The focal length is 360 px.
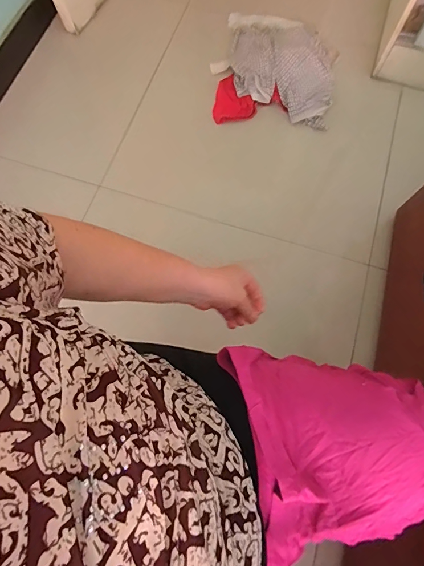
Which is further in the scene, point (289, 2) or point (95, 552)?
point (289, 2)

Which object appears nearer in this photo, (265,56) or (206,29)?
(265,56)

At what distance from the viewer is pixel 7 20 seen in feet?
3.314

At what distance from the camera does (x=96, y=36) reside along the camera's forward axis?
115.3cm

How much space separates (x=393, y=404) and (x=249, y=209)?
1.232 meters

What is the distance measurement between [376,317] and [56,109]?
1.114 m

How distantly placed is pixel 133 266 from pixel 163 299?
6.6cm

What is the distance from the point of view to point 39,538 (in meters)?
0.182

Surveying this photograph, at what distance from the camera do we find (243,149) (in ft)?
4.328

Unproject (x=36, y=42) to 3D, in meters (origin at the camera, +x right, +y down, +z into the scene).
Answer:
(-0.572, -0.785, 1.112)

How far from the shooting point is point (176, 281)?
1.538 feet

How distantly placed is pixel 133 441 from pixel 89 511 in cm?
4.2

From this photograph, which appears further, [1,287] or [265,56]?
[265,56]

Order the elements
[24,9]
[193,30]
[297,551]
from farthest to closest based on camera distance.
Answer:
[193,30]
[24,9]
[297,551]

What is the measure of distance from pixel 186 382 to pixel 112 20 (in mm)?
1299

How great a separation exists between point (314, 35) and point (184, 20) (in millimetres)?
458

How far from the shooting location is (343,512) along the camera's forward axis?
0.402m

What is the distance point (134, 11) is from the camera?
3.890 feet

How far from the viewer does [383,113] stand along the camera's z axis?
1.256m

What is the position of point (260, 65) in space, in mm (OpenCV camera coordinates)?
(148, -660, 1045)

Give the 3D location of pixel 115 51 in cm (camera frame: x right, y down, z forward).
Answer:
(-32.2, -77.8, 114.7)

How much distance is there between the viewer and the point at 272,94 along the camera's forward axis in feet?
3.536

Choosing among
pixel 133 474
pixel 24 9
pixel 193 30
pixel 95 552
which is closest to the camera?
pixel 95 552
